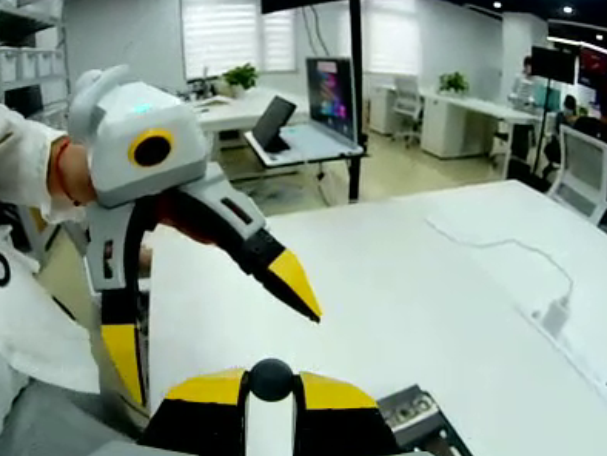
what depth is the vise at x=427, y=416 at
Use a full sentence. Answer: Along the camera's viewing axis, the vise at x=427, y=416 is 27.7 cm out.
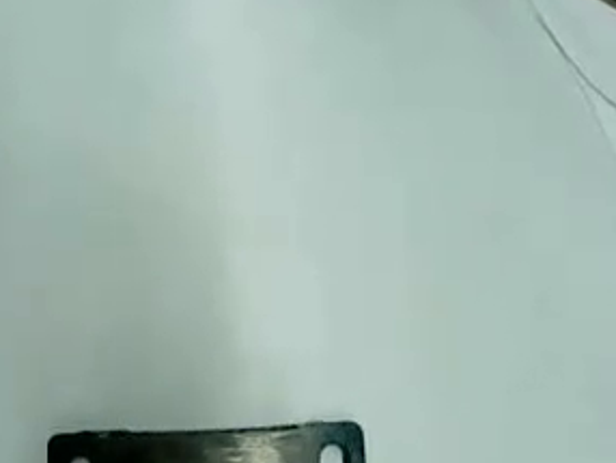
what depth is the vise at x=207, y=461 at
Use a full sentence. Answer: Along the camera's viewing axis, the vise at x=207, y=461 is 13.2 cm out.
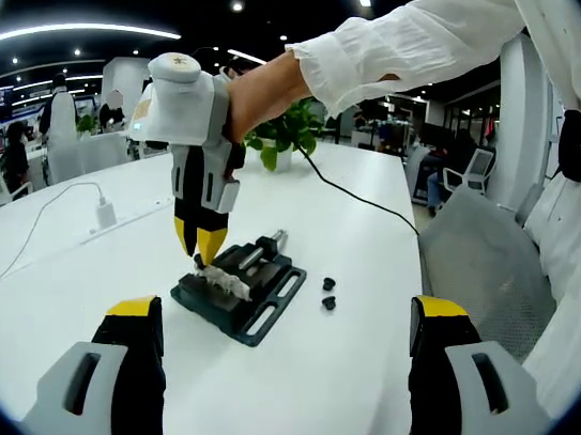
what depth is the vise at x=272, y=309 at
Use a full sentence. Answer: Along the camera's viewing axis, the vise at x=272, y=309 is 26.9 cm out.
